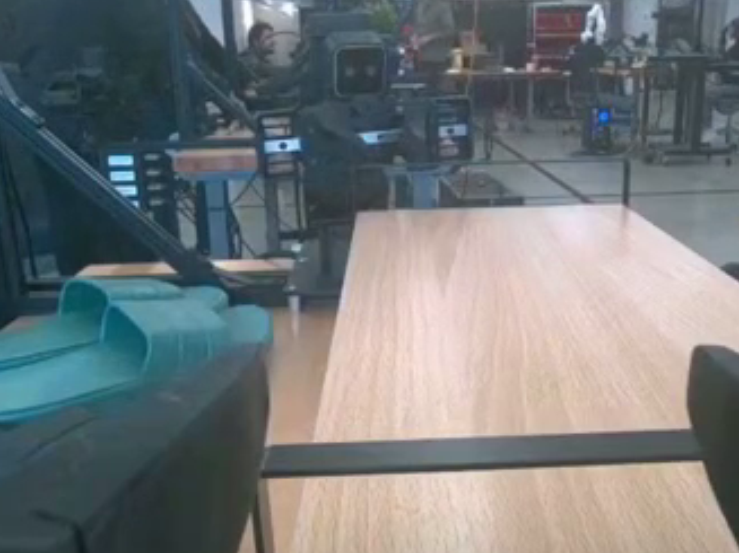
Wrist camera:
> Give the depth of the spot at (136, 328) relative to the camera. [metres]
Approximately 0.622 meters
> What's the camera depth reading for the spot at (127, 57) (metres)?
Approximately 2.164 meters
> distance camera the spot at (276, 341)
[metres]
Approximately 0.703 meters
> Of the spot at (186, 111) and the spot at (288, 330), which one is farther from the camera?
The spot at (186, 111)
